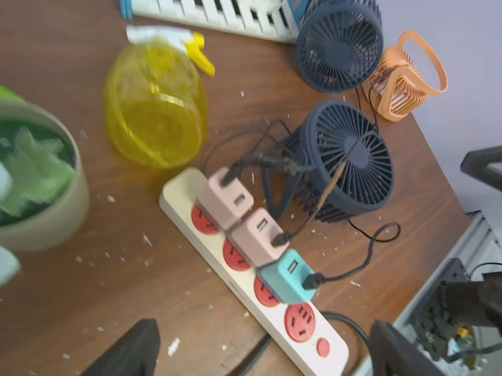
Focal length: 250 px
Aligning the TCP with the teal adapter seen at x=286, y=276 requires a shift to the right.
